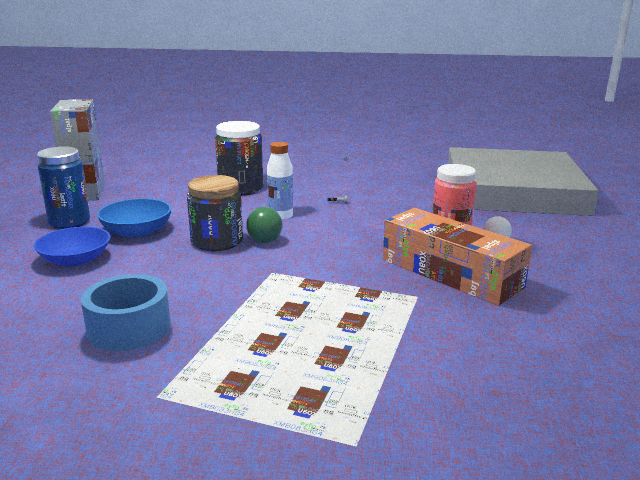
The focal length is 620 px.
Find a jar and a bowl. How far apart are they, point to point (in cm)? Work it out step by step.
Jar: at (214, 212), depth ~ 91.6 cm
Bowl: at (72, 245), depth ~ 94.3 cm
Offset in the image plane ~ 22.7 cm
Depth offset = 94.3 - 91.6 = 2.7 cm
Distance = sqrt(offset in the image plane**2 + depth offset**2) = sqrt(22.7**2 + 2.7**2) = 22.9 cm
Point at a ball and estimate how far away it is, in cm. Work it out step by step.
Pixel: (498, 226)
Edges: (487, 221), (511, 229)
Span in the image = sqrt((511 - 487)**2 + (229 - 221)**2) = 25 px
Real span ~ 3.8 cm
Distance = focal length * real span / span in the image = 620 * 3.8 / 25 = 94.2 cm
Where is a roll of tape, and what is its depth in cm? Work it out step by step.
Pixel: (128, 321)
Edges: (84, 318), (168, 306)
Span in the image = sqrt((168 - 84)**2 + (318 - 306)**2) = 85 px
Real span ~ 9.3 cm
Distance = focal length * real span / span in the image = 620 * 9.3 / 85 = 67.8 cm
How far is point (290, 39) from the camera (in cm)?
320.2
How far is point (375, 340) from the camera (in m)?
0.723
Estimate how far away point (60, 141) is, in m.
1.095
